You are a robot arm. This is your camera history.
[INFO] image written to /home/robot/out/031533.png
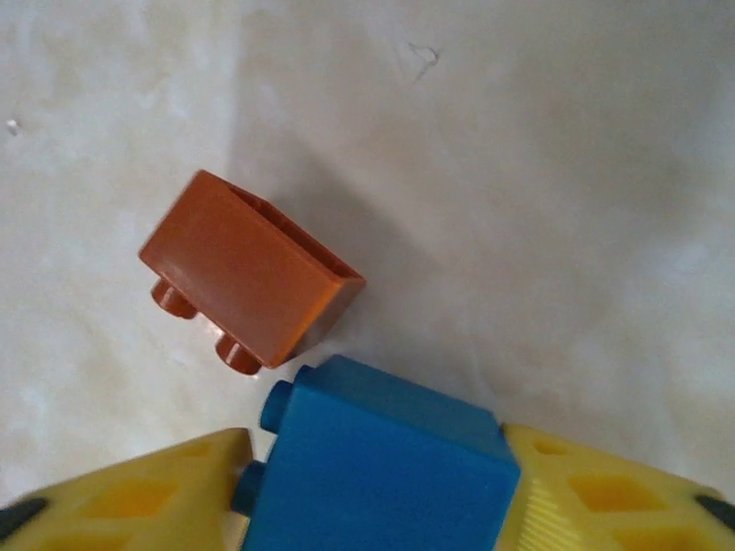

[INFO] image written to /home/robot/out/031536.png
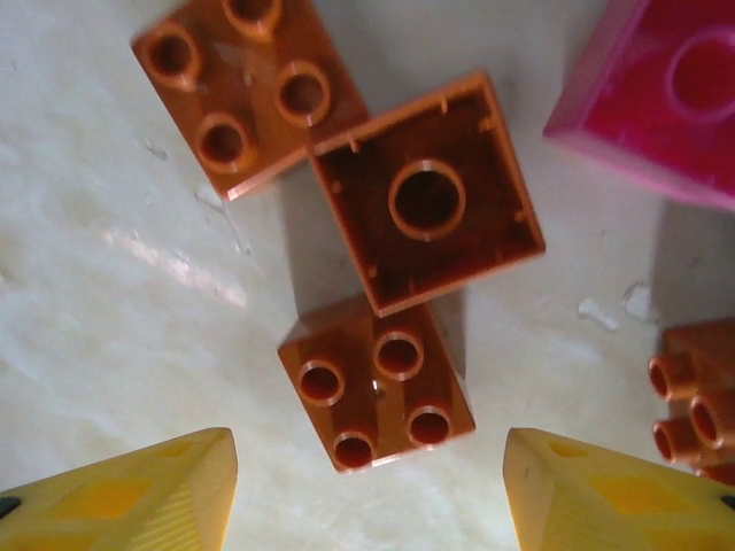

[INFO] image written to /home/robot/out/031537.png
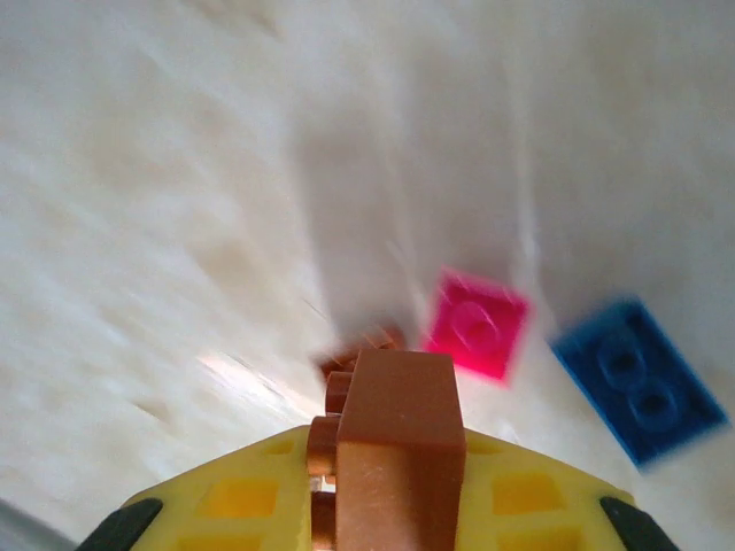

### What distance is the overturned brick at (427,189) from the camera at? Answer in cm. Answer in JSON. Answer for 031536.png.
{"answer_cm": 8.4}

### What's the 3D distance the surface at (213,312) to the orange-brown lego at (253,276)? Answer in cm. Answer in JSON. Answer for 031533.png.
{"answer_cm": 0.9}

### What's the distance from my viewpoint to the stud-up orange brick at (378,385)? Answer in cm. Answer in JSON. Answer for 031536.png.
{"answer_cm": 9.1}

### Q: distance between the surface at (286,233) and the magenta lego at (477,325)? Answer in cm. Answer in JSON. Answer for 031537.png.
{"answer_cm": 9.0}

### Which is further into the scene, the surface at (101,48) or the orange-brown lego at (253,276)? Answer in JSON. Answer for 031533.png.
{"answer": "surface at (101,48)"}

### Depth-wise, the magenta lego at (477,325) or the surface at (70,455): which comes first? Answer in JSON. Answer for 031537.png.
{"answer": "magenta lego at (477,325)"}

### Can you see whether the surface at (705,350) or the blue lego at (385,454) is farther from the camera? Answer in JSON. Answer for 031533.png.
{"answer": "surface at (705,350)"}

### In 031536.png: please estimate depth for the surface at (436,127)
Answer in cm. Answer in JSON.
{"answer_cm": 8.2}

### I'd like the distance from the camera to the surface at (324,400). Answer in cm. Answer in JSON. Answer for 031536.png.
{"answer_cm": 8.6}

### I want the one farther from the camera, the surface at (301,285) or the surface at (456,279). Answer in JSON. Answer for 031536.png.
{"answer": "surface at (301,285)"}

